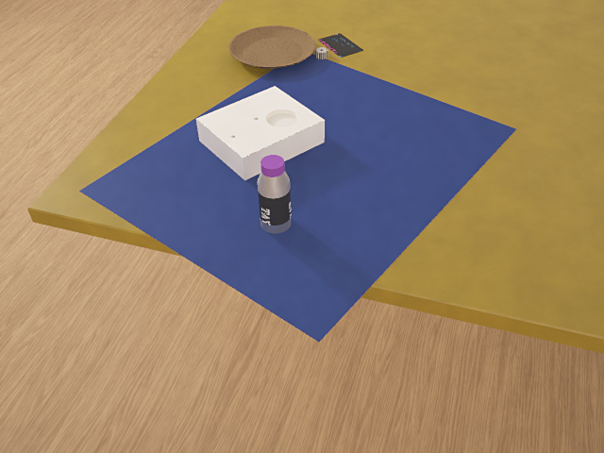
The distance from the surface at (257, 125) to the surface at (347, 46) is 14.5 in.
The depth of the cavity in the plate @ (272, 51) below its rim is 0.5 in.
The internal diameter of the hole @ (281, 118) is 2.0 in.
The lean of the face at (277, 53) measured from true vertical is 90°.
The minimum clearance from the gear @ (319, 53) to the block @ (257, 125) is 7.3 in.
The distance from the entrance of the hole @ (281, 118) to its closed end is 0.3 in.
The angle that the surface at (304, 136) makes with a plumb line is 0°.
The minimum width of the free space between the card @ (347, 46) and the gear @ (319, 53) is 0.7 in.
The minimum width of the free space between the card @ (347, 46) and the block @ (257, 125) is 8.3 in.
